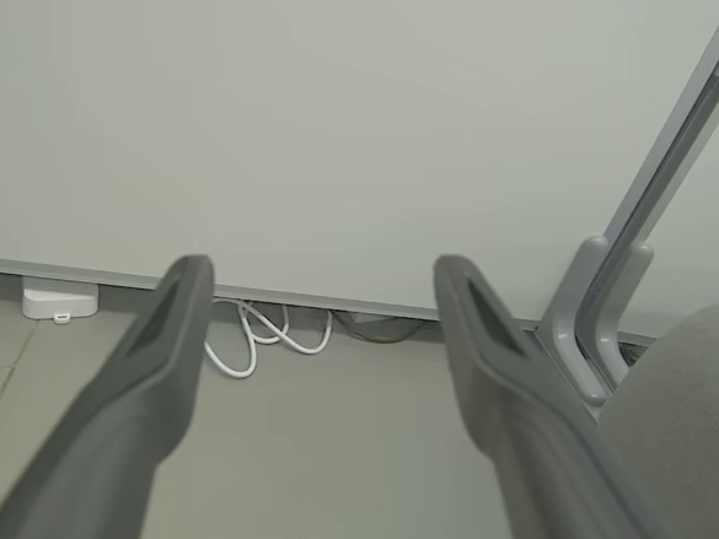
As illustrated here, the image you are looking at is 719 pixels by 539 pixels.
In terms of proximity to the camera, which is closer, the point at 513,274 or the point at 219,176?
the point at 219,176

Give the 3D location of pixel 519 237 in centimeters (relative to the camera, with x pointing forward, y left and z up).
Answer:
(84.0, -22.3, 4.5)

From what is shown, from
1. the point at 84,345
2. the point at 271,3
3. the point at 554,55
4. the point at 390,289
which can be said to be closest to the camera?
the point at 271,3

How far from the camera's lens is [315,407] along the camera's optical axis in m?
0.78

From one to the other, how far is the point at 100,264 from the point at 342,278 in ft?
1.04

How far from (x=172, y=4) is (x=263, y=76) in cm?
11.8

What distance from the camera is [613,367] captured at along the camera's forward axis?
0.91 meters

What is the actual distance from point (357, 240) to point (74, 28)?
0.41 m

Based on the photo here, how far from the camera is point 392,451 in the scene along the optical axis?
29.87 inches

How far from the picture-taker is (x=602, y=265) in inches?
35.81

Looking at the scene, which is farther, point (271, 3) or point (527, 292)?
point (527, 292)

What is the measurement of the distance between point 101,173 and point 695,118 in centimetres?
74.9

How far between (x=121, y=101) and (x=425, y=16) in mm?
346

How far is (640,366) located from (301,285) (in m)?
0.43

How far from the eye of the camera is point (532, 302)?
0.92 metres

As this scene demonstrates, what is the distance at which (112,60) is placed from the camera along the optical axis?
613mm

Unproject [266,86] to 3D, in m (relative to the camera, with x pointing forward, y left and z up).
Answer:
(0.657, 0.104, 0.205)

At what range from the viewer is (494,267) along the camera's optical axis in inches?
33.98

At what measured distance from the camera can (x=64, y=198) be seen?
2.284ft

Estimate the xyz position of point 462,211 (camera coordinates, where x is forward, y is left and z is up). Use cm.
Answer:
(79.9, -13.8, 7.7)

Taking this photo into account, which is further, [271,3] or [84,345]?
[84,345]

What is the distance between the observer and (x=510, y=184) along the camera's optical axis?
0.79m

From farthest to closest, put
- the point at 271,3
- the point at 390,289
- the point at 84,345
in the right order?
the point at 390,289
the point at 84,345
the point at 271,3
